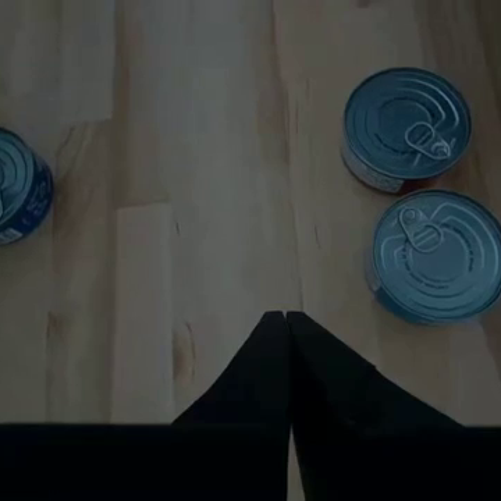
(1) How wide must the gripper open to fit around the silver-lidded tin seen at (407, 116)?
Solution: My estimate is 8.9 centimetres.
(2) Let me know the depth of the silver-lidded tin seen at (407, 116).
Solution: The depth is 30.9 centimetres.
